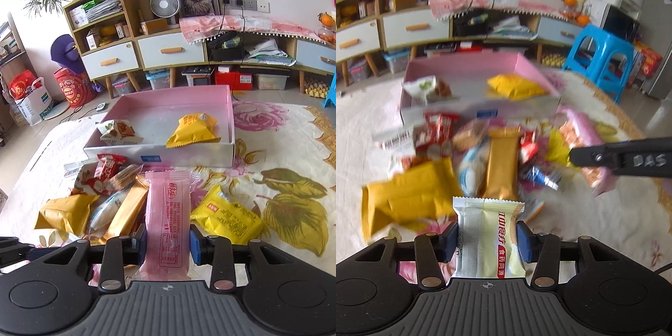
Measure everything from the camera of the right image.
measured depth of the spot at column 427, row 29: 77.2 centimetres
the pale green-and-silver foil packet at column 489, row 232 z distance from camera: 12.8 centimetres
the spot at column 528, row 238 observed depth: 10.4 centimetres
Euclidean distance the pale green-and-silver foil packet at column 489, row 232 to the spot at column 593, row 53: 162.4 centimetres
spatial distance the spot at column 552, row 239 to the spot at column 576, row 103: 36.0 centimetres
